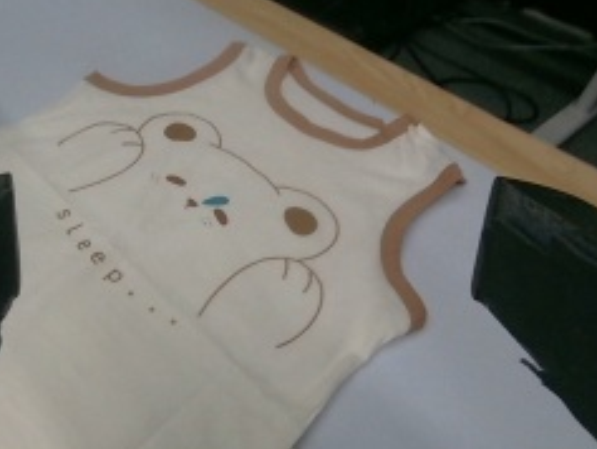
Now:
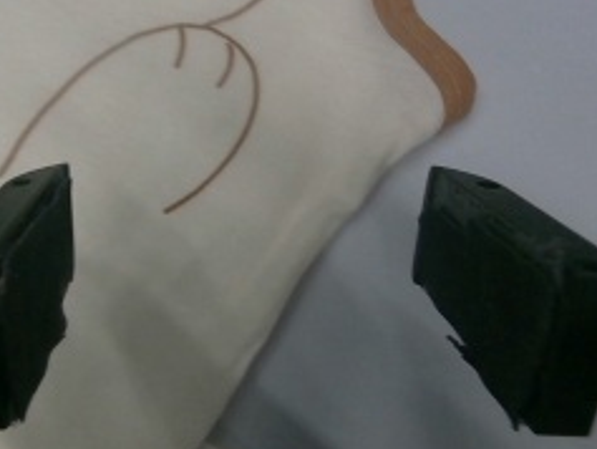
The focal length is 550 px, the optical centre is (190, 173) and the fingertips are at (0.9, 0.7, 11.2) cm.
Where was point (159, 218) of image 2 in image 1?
[273, 349]
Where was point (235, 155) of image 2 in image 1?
[311, 325]
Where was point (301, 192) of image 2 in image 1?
[340, 349]
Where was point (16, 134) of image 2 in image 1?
[206, 298]
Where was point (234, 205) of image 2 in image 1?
[309, 349]
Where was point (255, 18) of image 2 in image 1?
[323, 261]
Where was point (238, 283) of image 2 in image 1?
[310, 383]
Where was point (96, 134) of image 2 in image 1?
[244, 304]
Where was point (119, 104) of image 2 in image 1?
[255, 292]
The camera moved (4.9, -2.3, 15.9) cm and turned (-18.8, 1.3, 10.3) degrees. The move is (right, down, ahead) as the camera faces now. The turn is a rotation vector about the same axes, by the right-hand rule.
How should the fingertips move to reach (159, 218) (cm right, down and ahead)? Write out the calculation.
Same point in image 1: (273, 349)
Lens distortion: small
Corrected for the turn = (273, 349) rotated by (18.8, -1.3, -10.3) degrees = (270, 148)
Shift in x = 270 - 159 = 111 px
Pixels from centre = 270 - 190 = 80 px
Depth = (focal length * move right - pixels from centre * move ahead) / shift = (550 * 4.9 - 80 * 15.9) / 111 = (2695 - 1272) / 111 = 1423 / 111 = 12.8 cm
Right of the camera = (x - centre x) * depth / focal length = (159 - 190) * 12.8 / 550 = -0.7 cm
Down from the camera = (y - centre y) * depth / focal length = (218 - 173) * 12.8 / 550 = 1.0 cm
From the fingertips = (right, down, depth) - fingertips = (-0.7, 1.0, 12.8) - (0.9, 0.7, 11.2) = (-1.6, 0.3, 1.6) cm
Between the fingers? maybe
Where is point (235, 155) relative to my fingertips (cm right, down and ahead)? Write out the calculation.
Same point in image 1: (311, 325)
Lens distortion: small
Corrected for the turn = (311, 325) rotated by (18.8, -1.3, -10.3) degrees = (303, 119)
Shift in x = 303 - 235 = 68 px
Pixels from centre = 303 - 190 = 113 px
Depth = (focal length * move right - pixels from centre * move ahead) / shift = (550 * 4.9 - 113 * 15.9) / 68 = (2695 - 1796.7) / 68 = 898.3 / 68 = 13.2 cm
Right of the camera = (x - centre x) * depth / focal length = (235 - 190) * 13.2 / 550 = 1.1 cm
Down from the camera = (y - centre y) * depth / focal length = (155 - 173) * 13.2 / 550 = -0.4 cm
From the fingertips = (right, down, depth) - fingertips = (1.1, -0.4, 13.2) - (0.9, 0.7, 11.2) = (0.2, -1.1, 2.0) cm
Between the fingers? no
